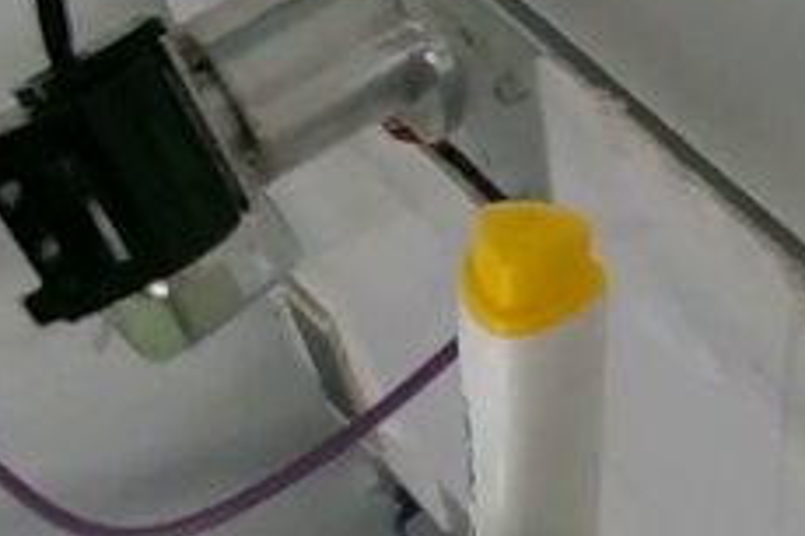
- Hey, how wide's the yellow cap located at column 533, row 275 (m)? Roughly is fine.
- 0.01 meters
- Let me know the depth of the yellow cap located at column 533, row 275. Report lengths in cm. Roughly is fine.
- 11 centimeters
